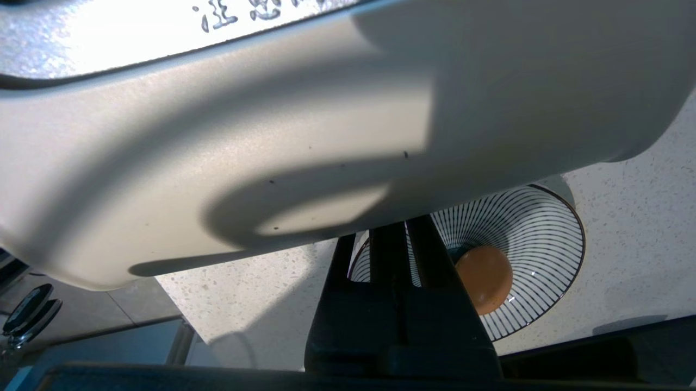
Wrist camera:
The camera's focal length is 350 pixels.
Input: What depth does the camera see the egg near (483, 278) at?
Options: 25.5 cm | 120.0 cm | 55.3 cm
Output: 25.5 cm
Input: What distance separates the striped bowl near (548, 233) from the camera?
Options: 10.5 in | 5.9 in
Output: 10.5 in
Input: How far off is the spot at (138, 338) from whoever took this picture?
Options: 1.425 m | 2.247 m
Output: 1.425 m
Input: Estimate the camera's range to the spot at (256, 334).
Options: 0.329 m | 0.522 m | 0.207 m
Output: 0.329 m
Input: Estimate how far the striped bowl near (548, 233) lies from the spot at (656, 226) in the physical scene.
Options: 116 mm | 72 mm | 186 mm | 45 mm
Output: 116 mm
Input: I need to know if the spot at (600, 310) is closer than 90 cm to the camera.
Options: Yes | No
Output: Yes
